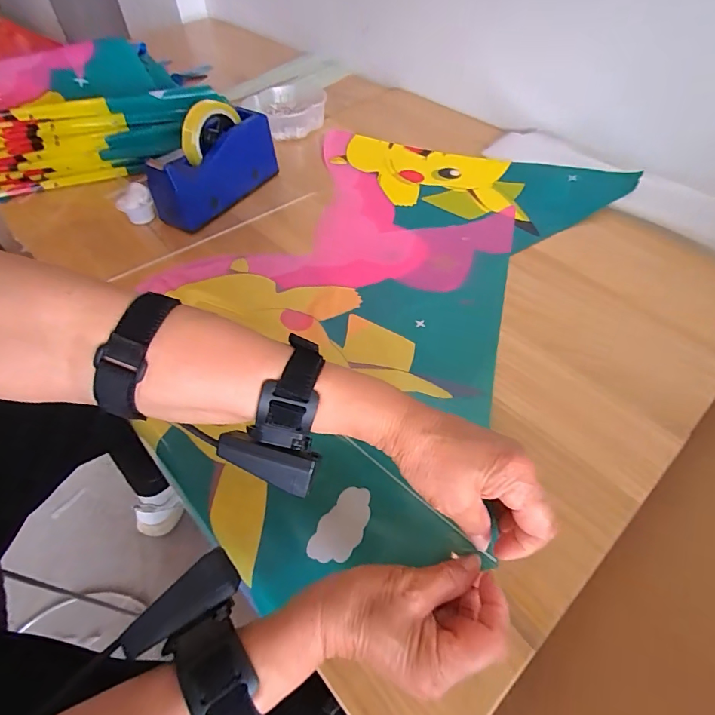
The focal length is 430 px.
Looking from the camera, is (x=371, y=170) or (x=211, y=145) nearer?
(x=211, y=145)

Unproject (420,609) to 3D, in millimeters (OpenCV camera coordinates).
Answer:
(37, 148, 252)

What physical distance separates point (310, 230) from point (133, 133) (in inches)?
15.11

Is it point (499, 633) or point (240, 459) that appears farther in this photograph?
point (240, 459)

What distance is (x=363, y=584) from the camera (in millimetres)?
261

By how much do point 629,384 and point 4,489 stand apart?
2.349 feet

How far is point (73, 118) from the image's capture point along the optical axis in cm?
72.9

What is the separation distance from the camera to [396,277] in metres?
0.565

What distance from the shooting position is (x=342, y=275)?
568mm

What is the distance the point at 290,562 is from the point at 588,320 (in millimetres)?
425

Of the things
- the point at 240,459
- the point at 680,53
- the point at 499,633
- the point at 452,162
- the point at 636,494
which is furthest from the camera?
the point at 452,162

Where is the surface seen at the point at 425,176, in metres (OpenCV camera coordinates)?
(0.114, -0.306, 0.726)

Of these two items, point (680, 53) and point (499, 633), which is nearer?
point (499, 633)

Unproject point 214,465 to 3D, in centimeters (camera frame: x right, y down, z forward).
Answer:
(-13.6, 10.3, 41.0)

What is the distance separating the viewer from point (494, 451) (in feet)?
0.840

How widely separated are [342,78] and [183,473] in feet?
3.197

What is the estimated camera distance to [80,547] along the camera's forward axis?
0.872 metres

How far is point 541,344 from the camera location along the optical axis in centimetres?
49.4

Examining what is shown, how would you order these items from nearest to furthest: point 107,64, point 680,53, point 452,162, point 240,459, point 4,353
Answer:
point 4,353 < point 240,459 < point 680,53 < point 452,162 < point 107,64

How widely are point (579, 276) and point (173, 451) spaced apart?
0.528m

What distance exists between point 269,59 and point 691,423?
1.332 metres

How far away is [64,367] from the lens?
0.805 ft

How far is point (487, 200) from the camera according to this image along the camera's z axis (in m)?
0.674
